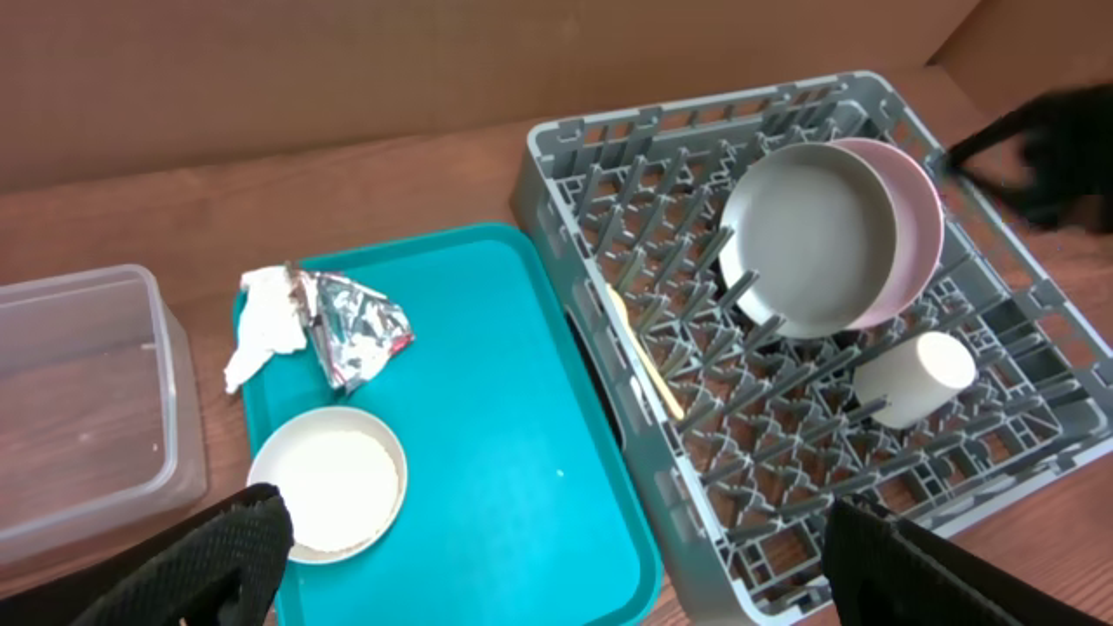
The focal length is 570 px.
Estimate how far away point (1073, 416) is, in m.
0.606
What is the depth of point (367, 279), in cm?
57.7
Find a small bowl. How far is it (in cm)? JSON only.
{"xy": [331, 418], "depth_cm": 48.5}
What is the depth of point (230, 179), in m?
0.607
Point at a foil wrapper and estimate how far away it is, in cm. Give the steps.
Location: (357, 324)
Opposite edges: (308, 333), (386, 298)
Apparent size = √((386 − 308)² + (333 − 298)²) = 85 px
Physical size ≈ 7.4 cm
Distance = focal length × physical size / apparent size = 570 × 7.4 / 85 = 49.6 cm
